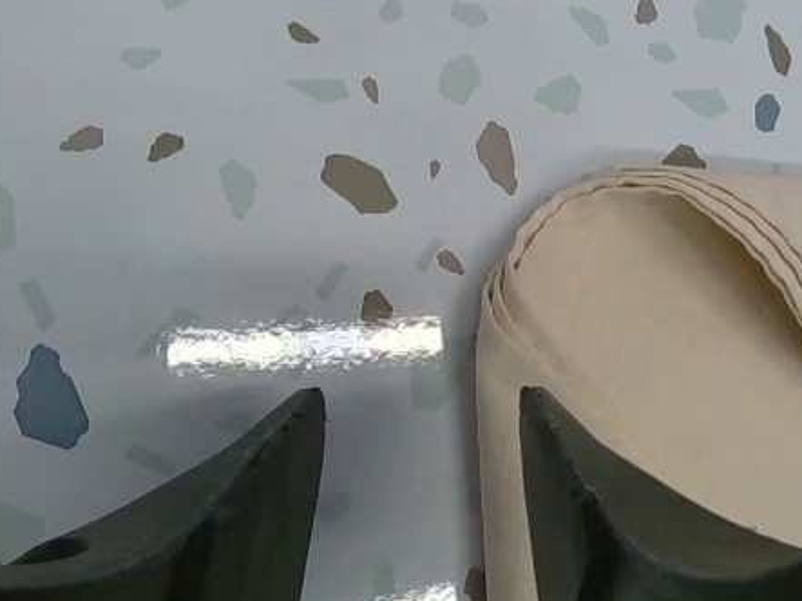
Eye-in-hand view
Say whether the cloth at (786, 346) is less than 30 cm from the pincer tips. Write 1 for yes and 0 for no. 1
